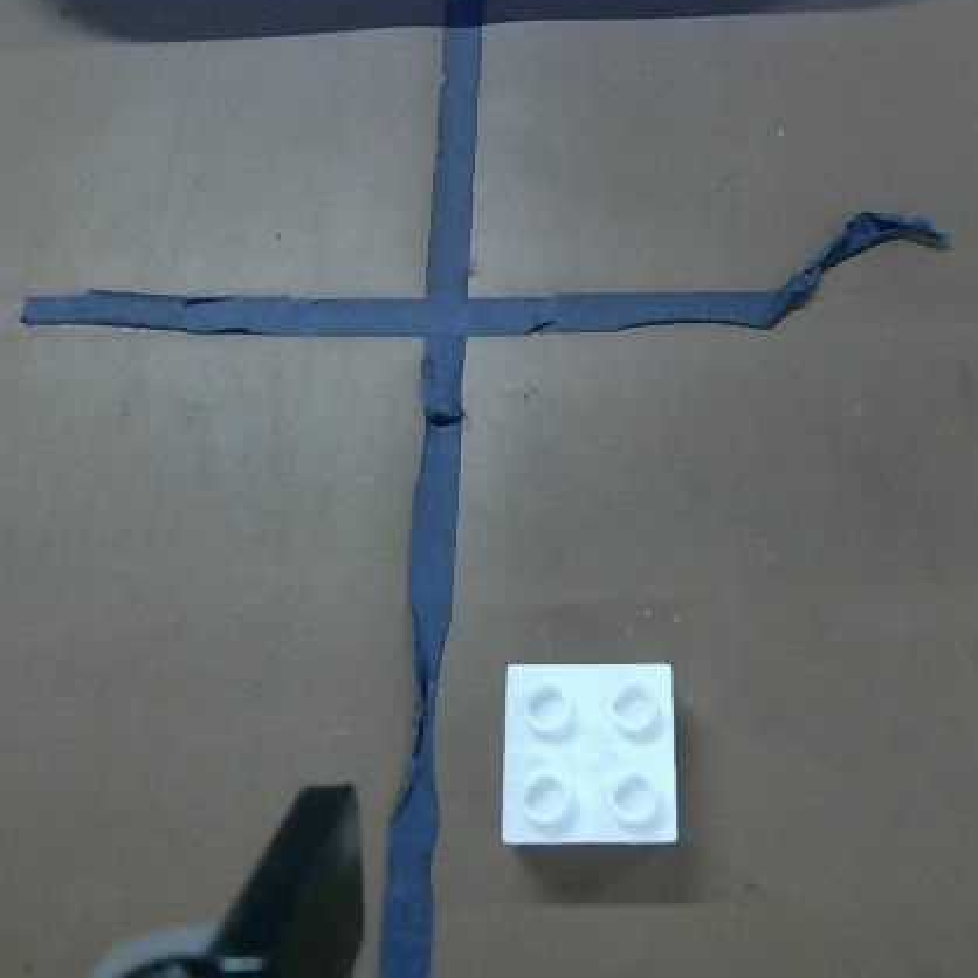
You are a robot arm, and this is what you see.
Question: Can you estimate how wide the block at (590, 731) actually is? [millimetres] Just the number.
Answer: 31

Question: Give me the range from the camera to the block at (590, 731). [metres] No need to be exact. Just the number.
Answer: 0.20

